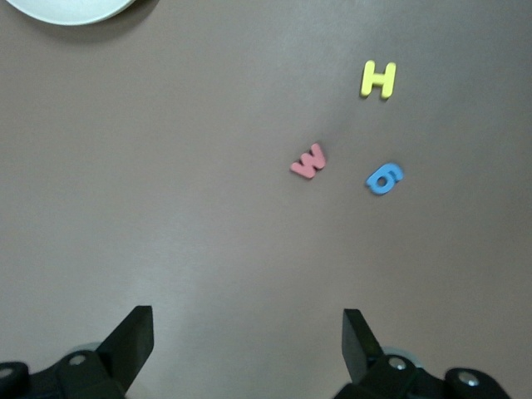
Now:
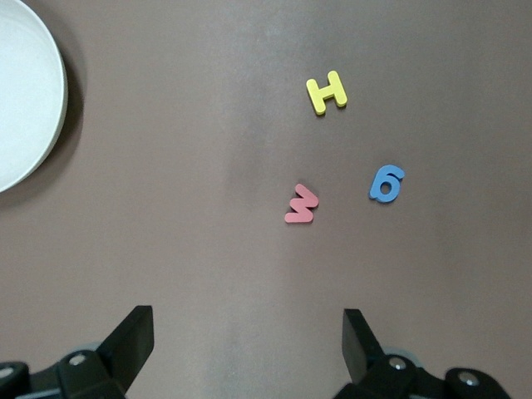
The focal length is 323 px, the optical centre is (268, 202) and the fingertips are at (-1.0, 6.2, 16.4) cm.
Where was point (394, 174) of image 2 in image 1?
[395, 173]
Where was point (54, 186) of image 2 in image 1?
[112, 43]
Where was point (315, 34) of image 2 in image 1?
[396, 22]
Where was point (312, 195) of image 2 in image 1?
[322, 158]
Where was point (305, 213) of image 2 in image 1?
[309, 169]
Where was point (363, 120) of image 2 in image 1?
[394, 118]
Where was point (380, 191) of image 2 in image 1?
[376, 182]
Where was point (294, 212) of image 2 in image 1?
[300, 164]
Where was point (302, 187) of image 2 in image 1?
[318, 148]
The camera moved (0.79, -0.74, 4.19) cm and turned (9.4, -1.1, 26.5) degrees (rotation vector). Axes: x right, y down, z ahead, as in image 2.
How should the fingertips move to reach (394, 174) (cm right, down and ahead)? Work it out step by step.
Same point in image 1: (395, 173)
Lens distortion: small
With the camera's turn undone = (395, 173) rotated by (-9.4, 1.1, -26.5) degrees = (386, 170)
Parallax in x = 386 - 394 = -8 px, too small to triangulate
Estimated depth ~ 28.4 cm
Right of the camera = (x - centre x) * depth / focal length = (394 - 268) * 28.4 / 323 = 11.1 cm
Down from the camera = (y - centre y) * depth / focal length = (174 - 202) * 28.4 / 323 = -2.5 cm
Offset = (right, down, depth) - fingertips = (11.1, -2.5, 28.4) - (-1.0, 6.2, 16.4) = (12.1, -8.7, 12.0) cm
Would the fingertips close on that exact spot? no
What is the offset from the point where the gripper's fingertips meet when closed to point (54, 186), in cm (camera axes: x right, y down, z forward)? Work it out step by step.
Same point in image 1: (112, 43)
Lens distortion: small
With the camera's turn undone = (112, 43) rotated by (-9.4, 1.1, -26.5) degrees = (86, 182)
Parallax in x = 86 - 54 = 32 px
Pixels from centre = 86 - 268 = -182 px
Depth = (focal length * move right - pixels from centre * move ahead) / parallax = (323 * 0.79 - (-182) * 4.19) / 32 = (255.17 - (-762.58)) / 32 = 1017.75 / 32 = 31.8 cm
Right of the camera ~ -21.3 cm
Down from the camera ~ -1.6 cm
Offset = (right, down, depth) - fingertips = (-21.3, -1.6, 31.8) - (-1.0, 6.2, 16.4) = (-20.3, -7.8, 15.4) cm
Would the fingertips close on that exact spot? no
